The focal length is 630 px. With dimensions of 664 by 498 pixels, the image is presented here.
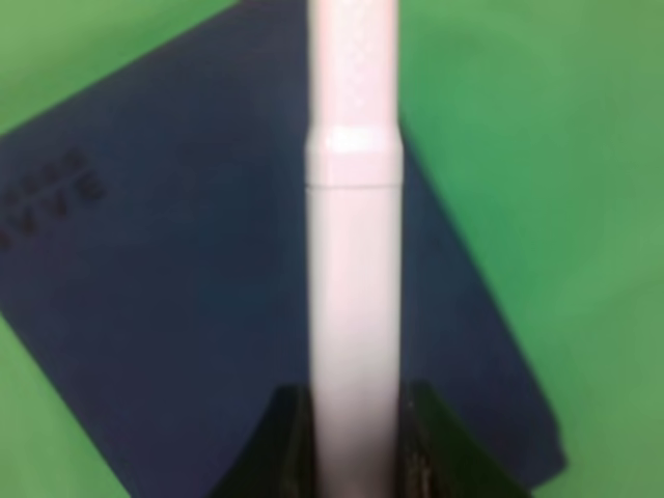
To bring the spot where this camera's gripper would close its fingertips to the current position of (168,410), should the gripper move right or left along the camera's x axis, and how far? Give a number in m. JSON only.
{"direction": "left", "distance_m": 0.030}

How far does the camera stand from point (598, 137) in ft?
0.82

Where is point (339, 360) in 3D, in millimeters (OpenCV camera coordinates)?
(1, 18, 105)

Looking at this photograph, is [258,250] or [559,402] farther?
[559,402]

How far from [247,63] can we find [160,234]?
6.7cm

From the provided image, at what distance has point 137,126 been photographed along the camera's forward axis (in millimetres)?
218

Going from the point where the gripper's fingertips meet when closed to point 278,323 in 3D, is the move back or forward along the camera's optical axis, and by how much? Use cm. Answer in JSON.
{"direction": "forward", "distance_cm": 11.4}

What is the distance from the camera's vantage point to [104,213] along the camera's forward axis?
0.22 m

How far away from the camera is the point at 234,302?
0.23 meters

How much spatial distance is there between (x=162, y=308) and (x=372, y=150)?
0.15 metres

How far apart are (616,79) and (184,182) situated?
169mm

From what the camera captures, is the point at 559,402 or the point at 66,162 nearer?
the point at 66,162

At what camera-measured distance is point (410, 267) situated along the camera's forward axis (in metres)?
0.24

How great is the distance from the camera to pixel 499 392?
25.5 cm

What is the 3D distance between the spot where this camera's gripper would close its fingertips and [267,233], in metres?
0.12

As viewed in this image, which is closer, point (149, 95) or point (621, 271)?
point (149, 95)

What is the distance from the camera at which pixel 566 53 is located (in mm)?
244

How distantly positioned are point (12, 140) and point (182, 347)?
0.09 meters

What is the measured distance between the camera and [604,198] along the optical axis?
25.6cm

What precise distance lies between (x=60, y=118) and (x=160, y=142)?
3.4 cm

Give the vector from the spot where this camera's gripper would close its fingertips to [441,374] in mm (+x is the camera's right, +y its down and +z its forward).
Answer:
(40, 19, 130)

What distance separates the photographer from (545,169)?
0.25m

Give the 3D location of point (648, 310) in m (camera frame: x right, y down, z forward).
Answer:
(0.132, 0.026, 0.267)

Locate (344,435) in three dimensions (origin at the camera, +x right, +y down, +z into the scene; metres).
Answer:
(0.002, 0.031, 0.105)

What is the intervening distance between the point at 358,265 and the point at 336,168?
0.053 feet
